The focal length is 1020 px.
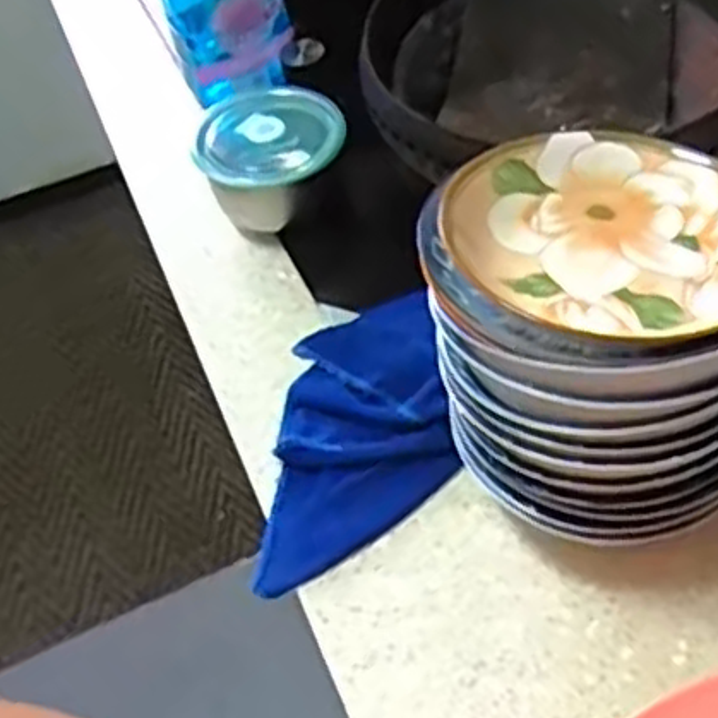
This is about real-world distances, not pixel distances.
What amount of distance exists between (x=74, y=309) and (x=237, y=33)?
3.259 ft

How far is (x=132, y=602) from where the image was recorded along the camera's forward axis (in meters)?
1.47

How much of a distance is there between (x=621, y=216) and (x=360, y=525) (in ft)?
0.80

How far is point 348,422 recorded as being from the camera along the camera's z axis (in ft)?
2.20

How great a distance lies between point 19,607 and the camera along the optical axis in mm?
1521

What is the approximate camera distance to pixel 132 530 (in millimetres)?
1529

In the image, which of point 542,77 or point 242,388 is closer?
point 242,388

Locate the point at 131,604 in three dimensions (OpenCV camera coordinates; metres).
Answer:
(-0.321, 0.347, 1.472)

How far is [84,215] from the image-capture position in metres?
1.83

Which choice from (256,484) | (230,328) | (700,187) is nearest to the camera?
(700,187)

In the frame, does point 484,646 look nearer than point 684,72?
Yes

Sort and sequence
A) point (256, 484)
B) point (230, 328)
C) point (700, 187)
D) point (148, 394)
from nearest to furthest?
point (700, 187), point (256, 484), point (230, 328), point (148, 394)

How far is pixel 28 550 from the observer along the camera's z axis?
1538 millimetres

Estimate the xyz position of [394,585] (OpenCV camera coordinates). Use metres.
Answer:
(0.022, 0.134, 0.605)

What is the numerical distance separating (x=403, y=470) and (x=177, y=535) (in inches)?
37.34

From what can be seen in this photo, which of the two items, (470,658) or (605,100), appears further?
(605,100)

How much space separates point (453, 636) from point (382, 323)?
0.21 metres

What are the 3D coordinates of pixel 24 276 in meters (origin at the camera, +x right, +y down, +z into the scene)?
(-0.576, -0.142, 1.807)

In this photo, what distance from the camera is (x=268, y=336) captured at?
73.8 centimetres

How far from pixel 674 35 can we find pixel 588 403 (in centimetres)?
42.5

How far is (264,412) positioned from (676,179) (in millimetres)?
310

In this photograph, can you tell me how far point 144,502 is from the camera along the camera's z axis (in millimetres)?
1557

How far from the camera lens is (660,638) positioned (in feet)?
1.84
